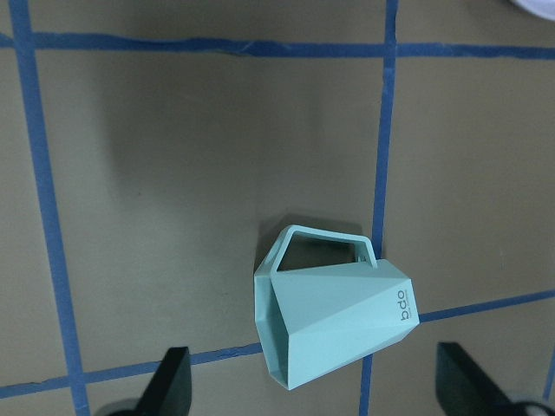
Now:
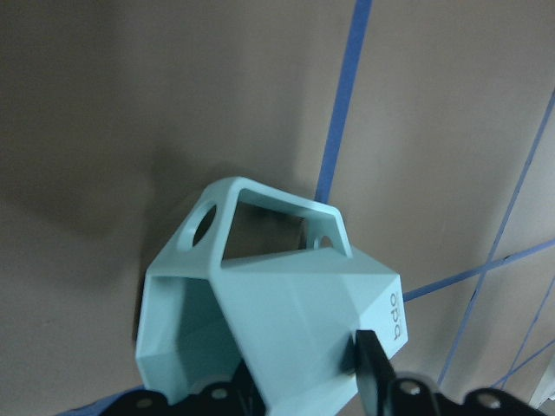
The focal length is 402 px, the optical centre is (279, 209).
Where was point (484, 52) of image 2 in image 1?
[502, 120]
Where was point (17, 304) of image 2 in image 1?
[213, 284]
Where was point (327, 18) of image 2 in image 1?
[362, 129]
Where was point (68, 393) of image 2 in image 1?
[235, 337]
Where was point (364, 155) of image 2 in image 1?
[406, 201]
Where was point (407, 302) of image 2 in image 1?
[478, 313]
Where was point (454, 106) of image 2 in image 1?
[483, 160]
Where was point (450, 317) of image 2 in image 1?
[539, 335]
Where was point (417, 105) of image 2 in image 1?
[445, 165]
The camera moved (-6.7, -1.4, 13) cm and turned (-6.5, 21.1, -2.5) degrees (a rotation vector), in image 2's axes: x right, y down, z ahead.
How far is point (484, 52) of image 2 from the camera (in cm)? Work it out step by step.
In image 1: (502, 120)
Lens distortion: small
Without the rotation = (502, 120) rotated by (6.5, -21.1, 2.5) degrees = (342, 90)
Parallax in x = 342 - 484 = -142 px
Pixels from centre = 342 - 279 = 63 px
Depth = (focal length * move right - pixels from centre * move ahead) / parallax = (402 * (-6.7) - 63 * 13) / (-142) = (-2693.4 - 819) / (-142) = -3512.4 / (-142) = 24.7 cm
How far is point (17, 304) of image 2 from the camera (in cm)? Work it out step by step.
In image 1: (213, 284)
Lens distortion: small
Without the rotation = (213, 284) rotated by (6.5, -21.1, 2.5) degrees = (43, 238)
Parallax in y = 238 - 304 = -66 px
Pixels from centre = 238 - 209 = 29 px
Depth = (focal length * move down - pixels from centre * move ahead) / parallax = (402 * (-1.4) - 29 * 13) / (-66) = (-562.8 - 377) / (-66) = -939.8 / (-66) = 14.2 cm
